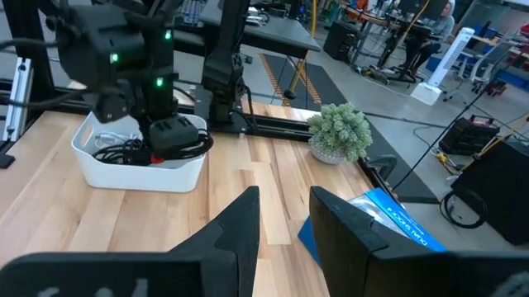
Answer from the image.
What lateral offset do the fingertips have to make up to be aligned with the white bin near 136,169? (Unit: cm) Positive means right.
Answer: -21.1
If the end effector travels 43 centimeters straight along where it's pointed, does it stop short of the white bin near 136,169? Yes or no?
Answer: No.
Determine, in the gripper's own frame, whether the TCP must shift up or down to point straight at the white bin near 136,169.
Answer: down
